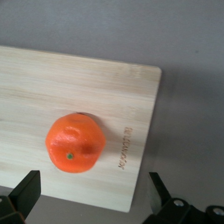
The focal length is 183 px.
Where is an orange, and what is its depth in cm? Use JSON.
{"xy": [75, 143], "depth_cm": 21.2}
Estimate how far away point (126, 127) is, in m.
0.25
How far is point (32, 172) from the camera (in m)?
0.14
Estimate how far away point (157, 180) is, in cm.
13.3
